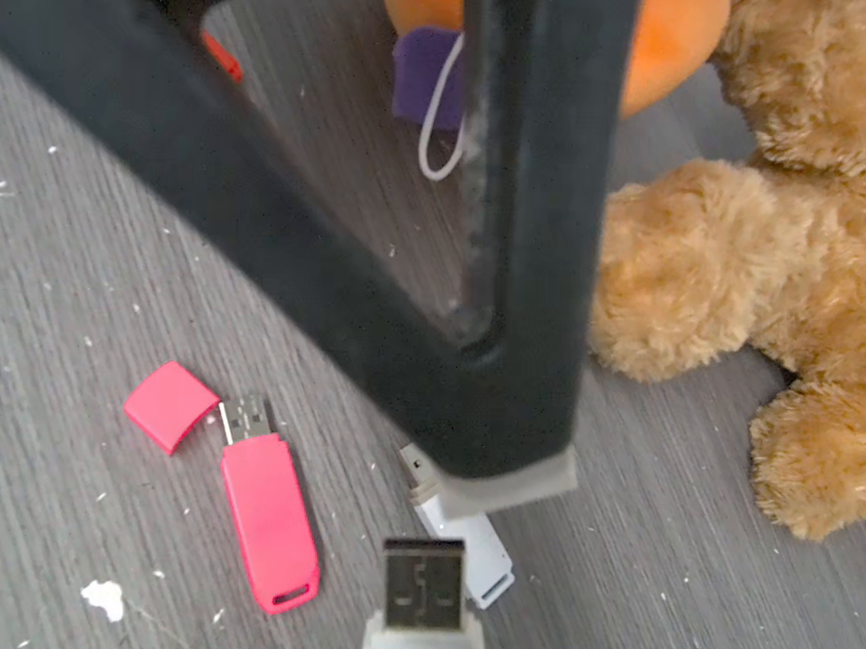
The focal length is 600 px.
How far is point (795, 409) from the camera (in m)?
0.258
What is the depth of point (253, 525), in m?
0.158
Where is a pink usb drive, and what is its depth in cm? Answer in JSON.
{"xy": [270, 514], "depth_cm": 16.0}
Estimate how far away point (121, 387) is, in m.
0.162
